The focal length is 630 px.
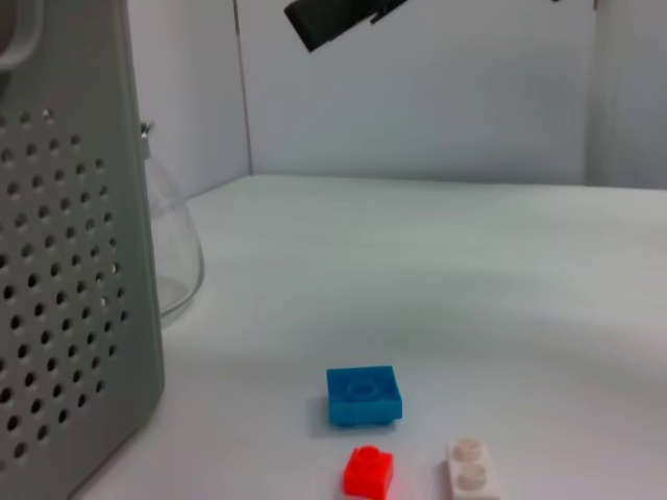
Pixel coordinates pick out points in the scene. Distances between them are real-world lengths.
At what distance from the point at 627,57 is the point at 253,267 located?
1.490 feet

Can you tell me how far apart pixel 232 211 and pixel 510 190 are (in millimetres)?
289

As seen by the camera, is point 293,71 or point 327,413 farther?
point 293,71

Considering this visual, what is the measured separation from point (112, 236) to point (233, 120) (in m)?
0.548

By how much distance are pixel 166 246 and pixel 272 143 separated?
400 mm

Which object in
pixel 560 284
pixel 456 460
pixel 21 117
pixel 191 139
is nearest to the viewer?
pixel 21 117

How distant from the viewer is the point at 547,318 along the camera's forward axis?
371 mm

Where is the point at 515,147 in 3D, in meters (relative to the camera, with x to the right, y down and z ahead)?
(0.209, -0.119, 0.709)

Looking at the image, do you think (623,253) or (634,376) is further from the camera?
(623,253)

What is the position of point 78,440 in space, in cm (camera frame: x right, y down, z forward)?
(-9.1, 6.8, 23.4)

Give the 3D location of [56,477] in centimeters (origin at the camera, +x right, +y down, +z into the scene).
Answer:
(-9.5, 7.8, 22.4)

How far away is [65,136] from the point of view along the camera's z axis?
0.707ft

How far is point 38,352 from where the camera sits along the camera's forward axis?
8.30 inches

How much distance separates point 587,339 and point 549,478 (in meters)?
0.123

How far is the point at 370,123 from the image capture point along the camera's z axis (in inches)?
29.46

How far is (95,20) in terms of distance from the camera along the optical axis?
222 millimetres

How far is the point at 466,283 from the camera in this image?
42.7 centimetres

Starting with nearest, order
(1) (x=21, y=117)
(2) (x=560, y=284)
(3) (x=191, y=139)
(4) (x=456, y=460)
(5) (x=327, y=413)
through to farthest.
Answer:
(1) (x=21, y=117)
(4) (x=456, y=460)
(5) (x=327, y=413)
(2) (x=560, y=284)
(3) (x=191, y=139)

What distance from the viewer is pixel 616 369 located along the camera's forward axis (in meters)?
0.312

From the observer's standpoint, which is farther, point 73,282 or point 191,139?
point 191,139

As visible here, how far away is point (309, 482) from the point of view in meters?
0.245

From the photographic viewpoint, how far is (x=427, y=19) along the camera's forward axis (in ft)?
2.276

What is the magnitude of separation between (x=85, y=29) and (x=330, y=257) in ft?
0.977
